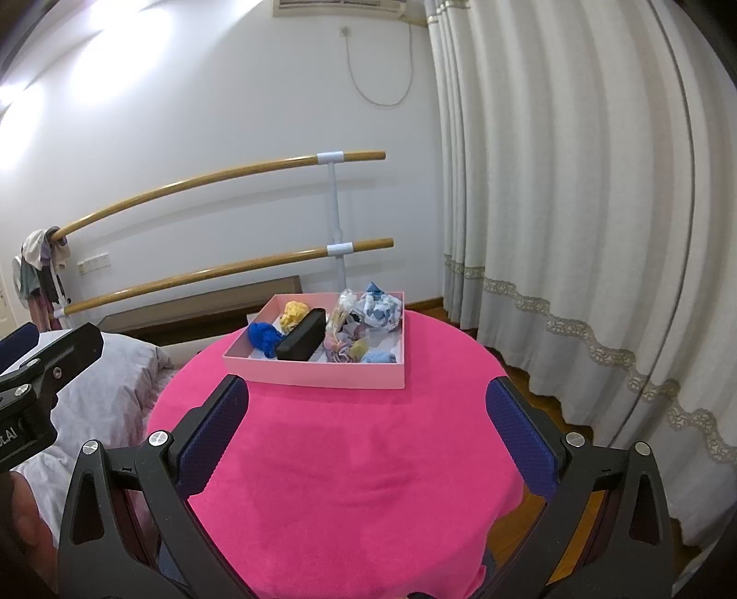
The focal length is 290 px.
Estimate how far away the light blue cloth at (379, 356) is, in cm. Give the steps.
Actual span ≈ 4.3 cm
Edge pixels: (363, 356), (395, 356)
Apparent span = 395 - 363 = 32 px
Depth = focal length * actual span / apparent span = 290 * 4.3 / 32 = 39.0 cm
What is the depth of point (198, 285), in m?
1.499
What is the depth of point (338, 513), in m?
0.215
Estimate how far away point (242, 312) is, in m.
1.330
